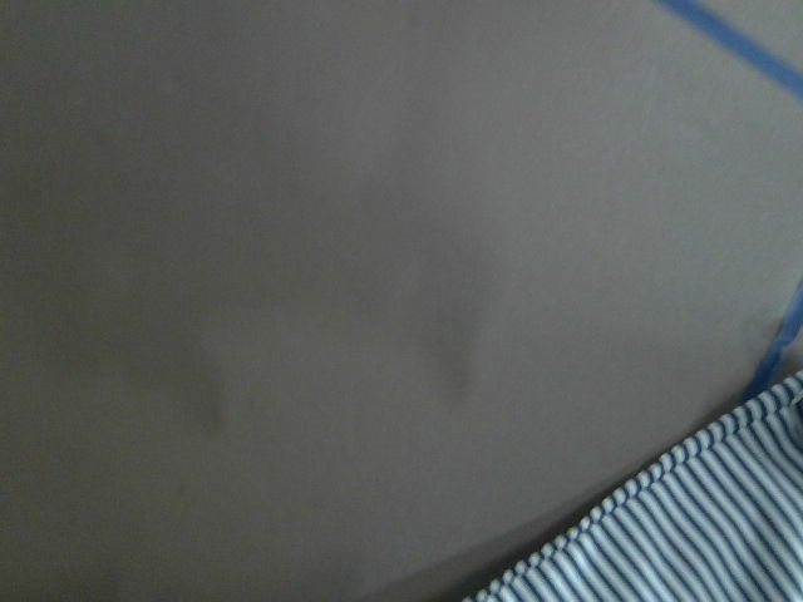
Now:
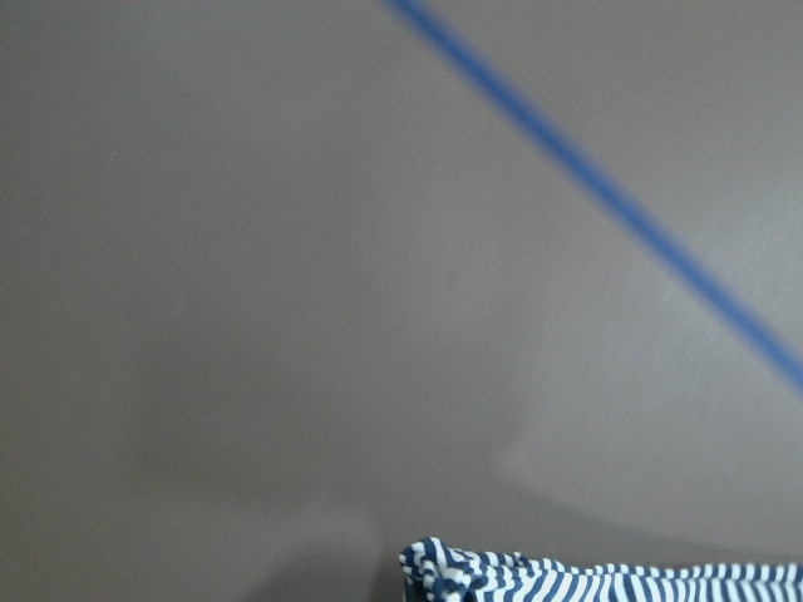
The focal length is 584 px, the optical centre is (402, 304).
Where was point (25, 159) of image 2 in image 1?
out of view
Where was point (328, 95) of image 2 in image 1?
out of view
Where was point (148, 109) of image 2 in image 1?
out of view
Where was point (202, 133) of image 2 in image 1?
out of view
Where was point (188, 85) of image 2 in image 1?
out of view
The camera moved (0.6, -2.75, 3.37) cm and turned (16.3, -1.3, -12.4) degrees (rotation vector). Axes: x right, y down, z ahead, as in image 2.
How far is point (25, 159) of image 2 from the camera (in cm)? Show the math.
Match in image 1: out of view, so can't triangulate
Depth ~ 20.0 cm
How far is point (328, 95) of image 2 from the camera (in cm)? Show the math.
Match in image 1: out of view, so can't triangulate
Depth ~ 22.3 cm
